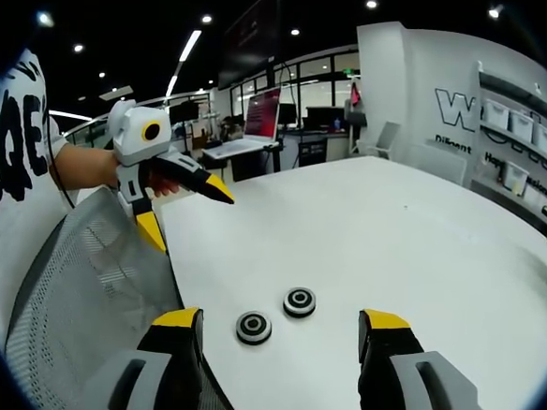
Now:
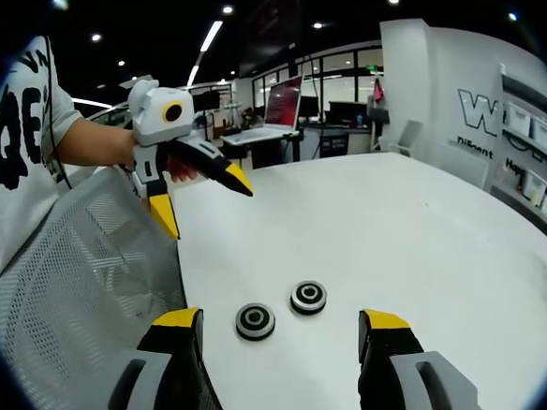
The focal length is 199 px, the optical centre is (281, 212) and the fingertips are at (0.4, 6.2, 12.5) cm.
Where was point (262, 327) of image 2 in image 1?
[260, 332]
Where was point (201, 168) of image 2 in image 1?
[183, 182]
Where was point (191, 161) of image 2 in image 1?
[172, 175]
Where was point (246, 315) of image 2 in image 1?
[245, 322]
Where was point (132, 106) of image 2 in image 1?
[112, 126]
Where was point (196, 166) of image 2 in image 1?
[177, 179]
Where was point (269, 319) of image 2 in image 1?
[266, 325]
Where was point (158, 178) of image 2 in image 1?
[142, 196]
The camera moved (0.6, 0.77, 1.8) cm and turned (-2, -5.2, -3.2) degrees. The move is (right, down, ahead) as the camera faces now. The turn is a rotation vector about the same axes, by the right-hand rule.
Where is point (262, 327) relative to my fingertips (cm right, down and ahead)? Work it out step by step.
Same point in image 1: (260, 332)
Lens distortion: too large to triangulate
Depth by eye: about 17.7 cm
Right of the camera: about -1.9 cm
Down from the camera: about 11.7 cm
Offset = (right, down, depth) - fingertips = (-1.9, 11.7, 17.7) - (0.4, 6.2, 12.5) = (-2.3, 5.5, 5.2) cm
Between the fingers? no
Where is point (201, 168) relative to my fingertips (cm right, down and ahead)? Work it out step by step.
Same point in image 1: (183, 182)
Lens distortion: too large to triangulate
Depth by eye: about 23.2 cm
Right of the camera: about -10.0 cm
Down from the camera: about -5.5 cm
Offset = (right, down, depth) - fingertips = (-10.0, -5.5, 23.2) - (0.4, 6.2, 12.5) = (-10.4, -11.7, 10.7) cm
Between the fingers? no
